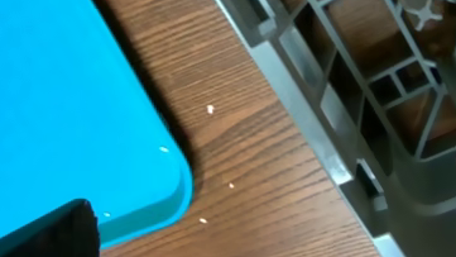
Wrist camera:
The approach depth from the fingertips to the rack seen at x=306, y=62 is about 4 inches.
